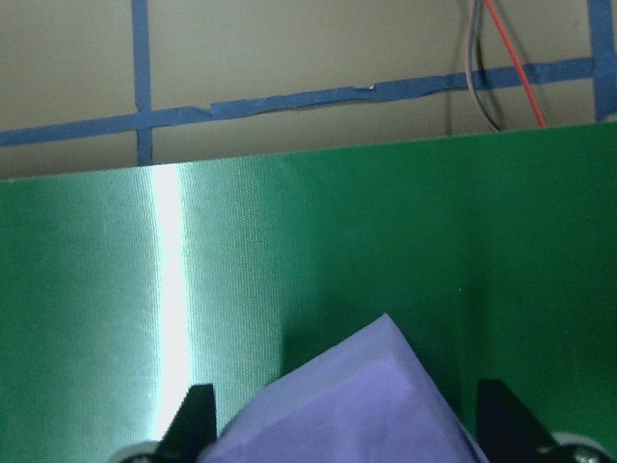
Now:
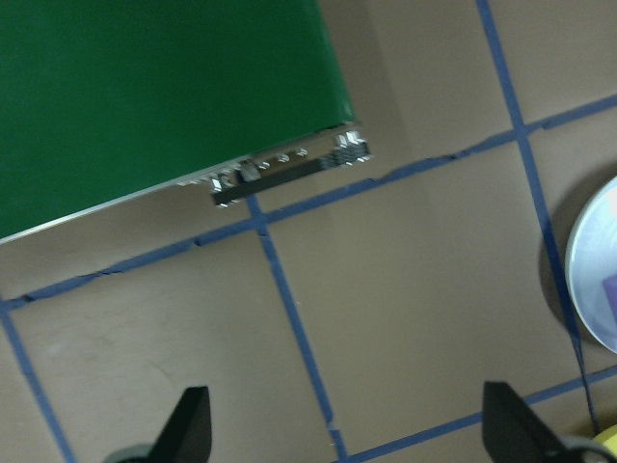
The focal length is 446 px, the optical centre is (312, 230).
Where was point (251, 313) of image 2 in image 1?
out of view
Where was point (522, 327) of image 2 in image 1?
out of view
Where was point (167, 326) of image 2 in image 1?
out of view
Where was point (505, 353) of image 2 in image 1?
out of view
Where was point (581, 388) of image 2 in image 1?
out of view
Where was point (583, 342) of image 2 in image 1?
out of view
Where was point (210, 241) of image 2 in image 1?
out of view
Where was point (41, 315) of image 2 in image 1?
out of view
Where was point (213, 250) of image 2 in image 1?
out of view
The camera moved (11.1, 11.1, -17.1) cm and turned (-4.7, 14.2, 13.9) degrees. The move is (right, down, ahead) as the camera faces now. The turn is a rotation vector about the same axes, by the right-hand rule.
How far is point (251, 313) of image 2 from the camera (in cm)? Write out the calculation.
In image 1: out of view, so can't triangulate
Estimated depth ≈ 42.4 cm
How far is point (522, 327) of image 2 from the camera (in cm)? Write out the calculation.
In image 1: out of view, so can't triangulate
Estimated depth ≈ 43.9 cm
